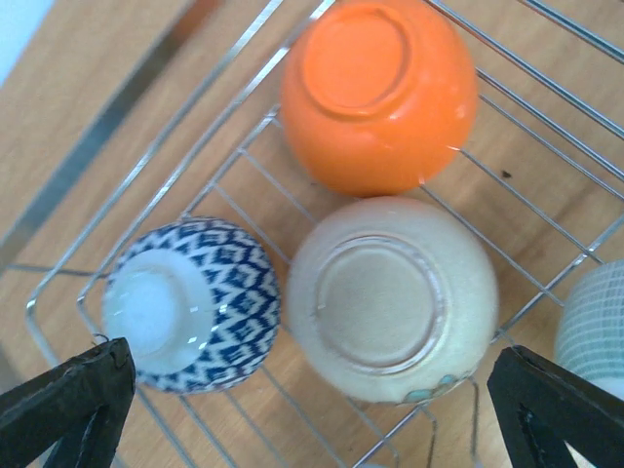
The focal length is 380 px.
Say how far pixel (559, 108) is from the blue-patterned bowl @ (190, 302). 24.7 centimeters
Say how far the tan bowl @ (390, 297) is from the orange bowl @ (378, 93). 9.8 centimeters
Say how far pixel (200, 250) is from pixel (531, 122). 21.8 centimeters
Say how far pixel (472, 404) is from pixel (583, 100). 19.5 centimeters
